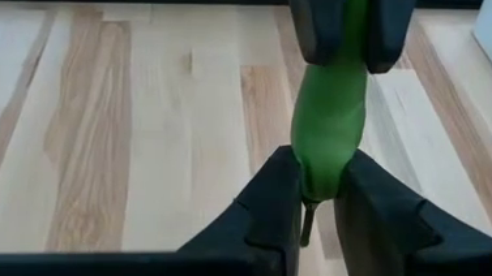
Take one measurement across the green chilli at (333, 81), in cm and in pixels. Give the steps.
Real span ~ 1.3 cm
Edge pixels: (305, 77), (365, 87)
Span in the image = sqrt((365 - 305)**2 + (87 - 77)**2) = 61 px
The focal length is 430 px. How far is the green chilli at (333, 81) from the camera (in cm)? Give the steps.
Distance = focal length * real span / span in the image = 430 * 1.3 / 61 = 9.2 cm
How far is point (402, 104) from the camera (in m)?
0.390
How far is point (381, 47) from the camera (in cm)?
7.7
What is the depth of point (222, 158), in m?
0.327
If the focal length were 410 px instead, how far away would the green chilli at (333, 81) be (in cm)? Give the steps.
Distance = focal length * real span / span in the image = 410 * 1.3 / 61 = 8.7 cm
